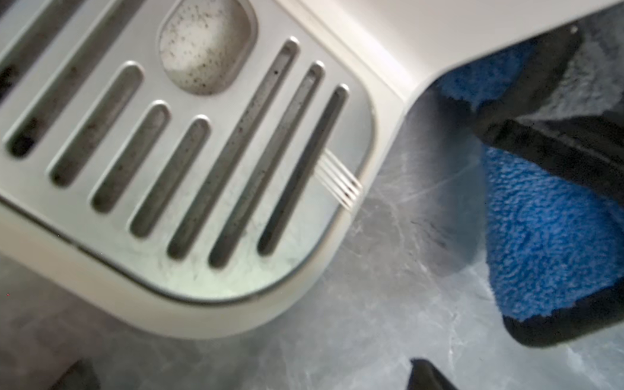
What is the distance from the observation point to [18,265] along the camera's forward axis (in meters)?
0.09

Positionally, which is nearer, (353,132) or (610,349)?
(353,132)

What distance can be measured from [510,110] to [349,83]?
50 mm

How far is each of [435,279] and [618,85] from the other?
8.1 cm

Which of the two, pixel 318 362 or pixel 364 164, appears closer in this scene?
pixel 364 164

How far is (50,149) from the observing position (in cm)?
7.1

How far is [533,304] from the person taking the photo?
13.9cm

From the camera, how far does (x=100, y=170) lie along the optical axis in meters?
0.08

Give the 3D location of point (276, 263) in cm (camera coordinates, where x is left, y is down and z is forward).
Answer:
(0.9, 1.5, 9.7)

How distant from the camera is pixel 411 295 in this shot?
15.5 cm

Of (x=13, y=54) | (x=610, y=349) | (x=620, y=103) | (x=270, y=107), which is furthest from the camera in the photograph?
(x=610, y=349)

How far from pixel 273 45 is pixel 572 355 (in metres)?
0.20

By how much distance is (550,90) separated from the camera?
11.7 cm

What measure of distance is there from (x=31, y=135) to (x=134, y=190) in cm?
2.3

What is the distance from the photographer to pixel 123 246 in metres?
0.08

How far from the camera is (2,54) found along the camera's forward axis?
2.65 inches

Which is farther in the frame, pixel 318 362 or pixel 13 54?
pixel 318 362

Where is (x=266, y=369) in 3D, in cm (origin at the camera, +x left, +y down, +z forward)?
(1.4, 4.8, 12.2)

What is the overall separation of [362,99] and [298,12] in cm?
2.8

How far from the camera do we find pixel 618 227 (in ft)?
0.42

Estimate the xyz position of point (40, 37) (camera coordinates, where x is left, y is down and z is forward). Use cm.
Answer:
(5.6, -3.0, 7.3)

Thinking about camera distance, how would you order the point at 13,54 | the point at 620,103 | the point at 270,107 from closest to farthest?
1. the point at 13,54
2. the point at 270,107
3. the point at 620,103

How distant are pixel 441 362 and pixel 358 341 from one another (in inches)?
1.58
